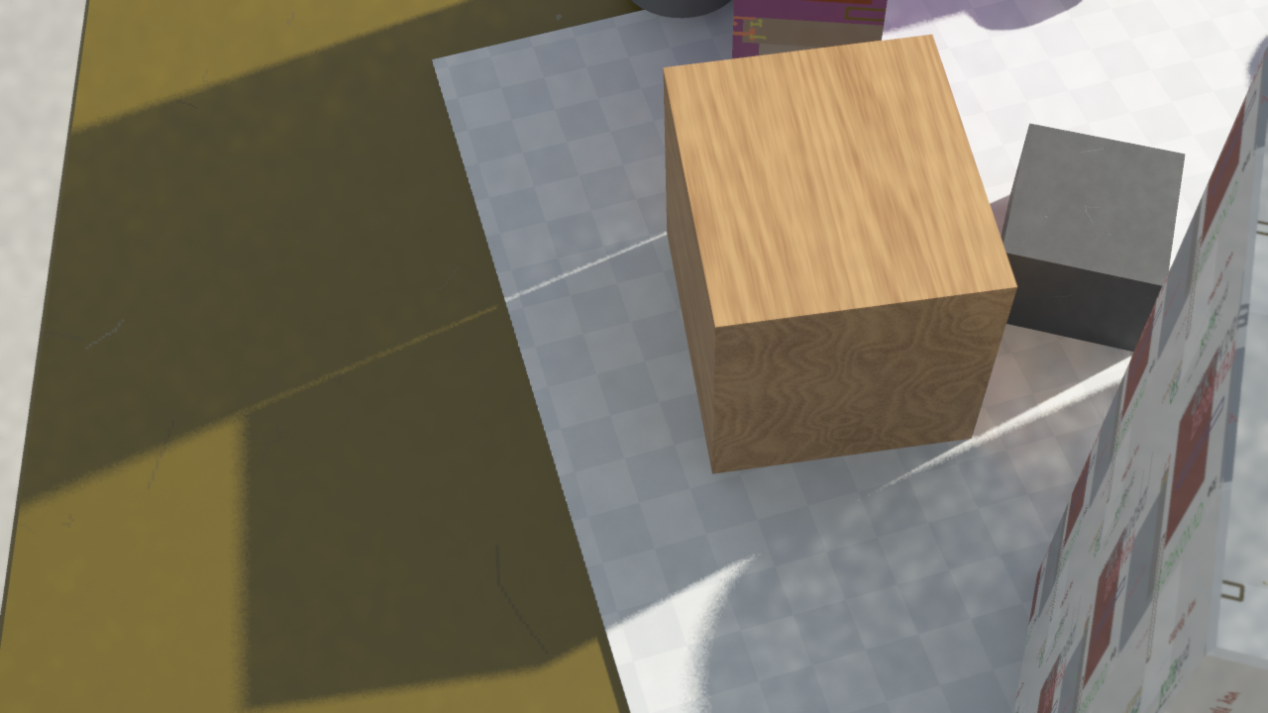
Is it point (784, 115) or point (1181, 250) that's closer to the camera? Tell me briefly.

Point (1181, 250) is in front.

Find the distance between point (882, 56) and the camera. Tell me briefly.

14.2 inches, roughly.

the camera and the block at (830, 253) less than 30 inches apart? Yes or no?

yes

I'd like the distance from the camera to point (1198, 440). Tell me briefly.

About 7.8 inches.

Estimate the true distance between point (1181, 250) and the block at (830, 253). Tell me briefly.

About 3.7 inches, straight-line.

What depth would a depth sensor at the camera report for point (823, 515)? Tell me briefly.

The camera is 14.5 inches from point (823, 515).

What's the 3D distance point (882, 56) to point (823, 515)? Tell me briefly.

Close to 4.2 inches.

What's the camera's distance to point (905, 358)? Tell me briefly.

It's 13.5 inches away.

